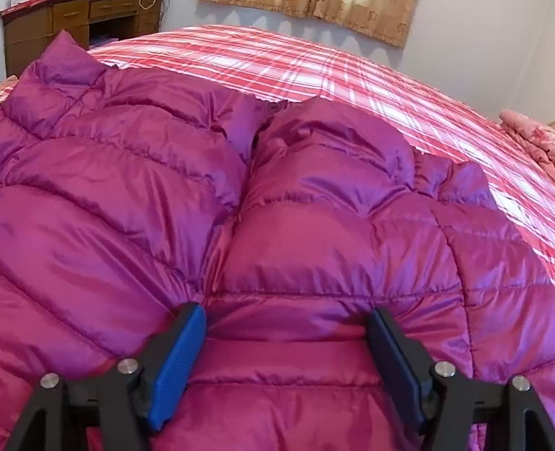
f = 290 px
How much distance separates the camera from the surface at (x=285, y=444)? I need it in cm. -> Approximately 7.0 centimeters.
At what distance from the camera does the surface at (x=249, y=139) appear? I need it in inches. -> Around 6.7 inches.
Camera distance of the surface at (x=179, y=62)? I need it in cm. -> Estimated at 41.9 centimeters.
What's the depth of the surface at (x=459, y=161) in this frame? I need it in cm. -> I'd say 37.1 centimeters.
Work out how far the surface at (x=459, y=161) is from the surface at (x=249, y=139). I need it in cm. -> roughly 36.1 centimeters
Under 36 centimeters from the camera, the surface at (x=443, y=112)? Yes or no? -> No.
